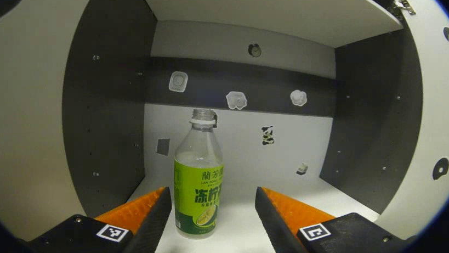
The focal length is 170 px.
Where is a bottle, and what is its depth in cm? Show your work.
Position in the image: (198, 152)
Opposite edges: (174, 172), (222, 174)
Size in pixels = sqrt((222 - 174)^2 + (174 - 172)^2) = 48 px
Real size ≈ 5.7 cm
Depth = focal length * real size / size in pixels = 170 * 5.7 / 48 = 20.2 cm
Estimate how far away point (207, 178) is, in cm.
19.0
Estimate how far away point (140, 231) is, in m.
0.075
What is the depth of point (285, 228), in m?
0.078
